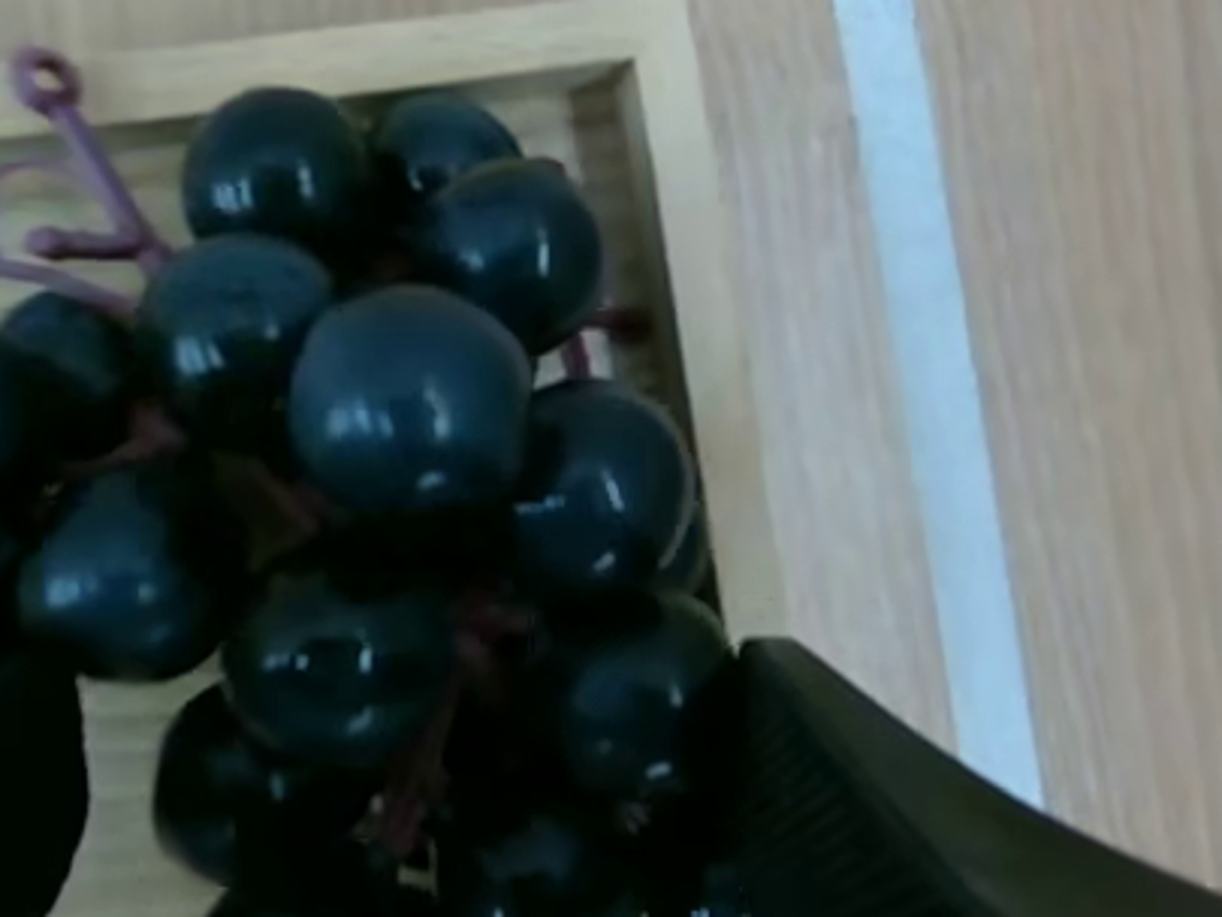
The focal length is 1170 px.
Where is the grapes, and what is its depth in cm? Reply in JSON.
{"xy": [384, 402], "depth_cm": 9.2}
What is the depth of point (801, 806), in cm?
9.3
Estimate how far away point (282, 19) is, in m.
0.159
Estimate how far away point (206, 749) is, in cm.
11.2
